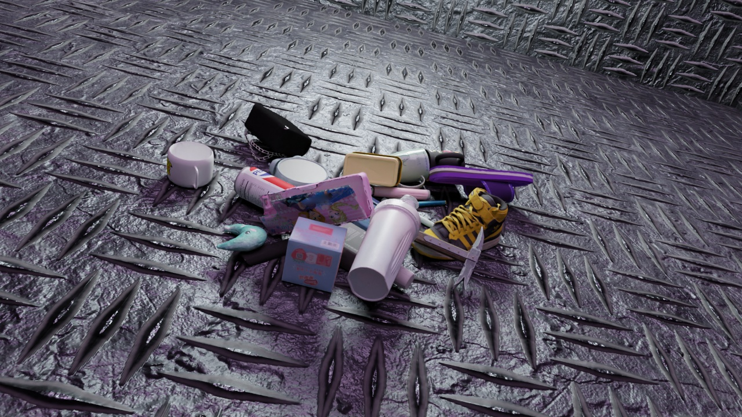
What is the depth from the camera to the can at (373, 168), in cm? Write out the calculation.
Edges: (343, 165), (401, 173)
Physical size across the line of sight ≈ 13.6 cm
Size in pixels = √((401 − 343)² + (173 − 165)²) = 59 px
Focal length ≈ 530 px
Depth = focal length × physical size ÷ size in pixels = 530 × 13.6 ÷ 59 = 122.2 cm
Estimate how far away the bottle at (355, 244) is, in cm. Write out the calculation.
Edges: (341, 225), (410, 285)
Physical size across the line of sight ≈ 17.3 cm
Size in pixels = √((410 − 341)² + (285 − 225)²) = 91 px
Depth = focal length × physical size ÷ size in pixels = 530 × 17.3 ÷ 91 = 100.8 cm
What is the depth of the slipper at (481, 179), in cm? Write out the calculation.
Edges: (429, 172), (533, 182)
Physical size across the line of sight ≈ 25.8 cm
Size in pixels = √((533 − 429)² + (182 − 172)²) = 104 px
Depth = focal length × physical size ÷ size in pixels = 530 × 25.8 ÷ 104 = 131.5 cm
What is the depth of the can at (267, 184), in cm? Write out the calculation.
Edges: (234, 185), (294, 186)
Physical size across the line of sight ≈ 12.5 cm
Size in pixels = √((294 − 234)² + (186 − 185)²) = 60 px
Depth = focal length × physical size ÷ size in pixels = 530 × 12.5 ÷ 60 = 110.4 cm
